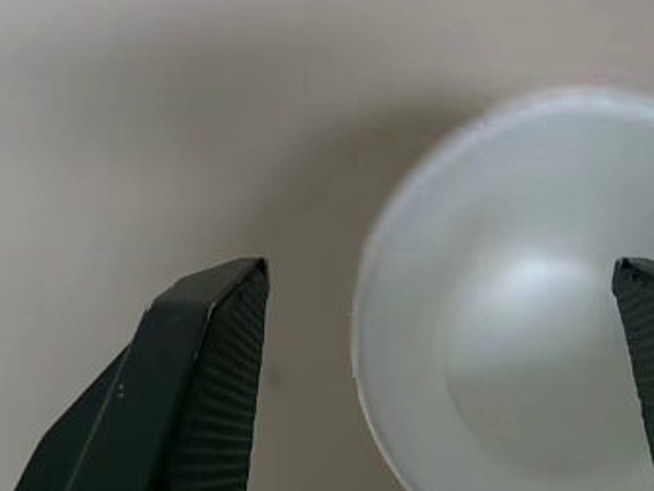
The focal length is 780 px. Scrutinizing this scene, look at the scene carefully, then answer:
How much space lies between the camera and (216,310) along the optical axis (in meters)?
0.080

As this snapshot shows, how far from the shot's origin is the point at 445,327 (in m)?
0.183

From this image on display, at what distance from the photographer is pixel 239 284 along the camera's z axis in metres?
0.091

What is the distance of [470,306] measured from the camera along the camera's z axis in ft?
0.608

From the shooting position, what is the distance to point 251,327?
0.312 ft

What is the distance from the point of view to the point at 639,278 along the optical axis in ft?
0.324

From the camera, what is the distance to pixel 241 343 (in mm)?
89
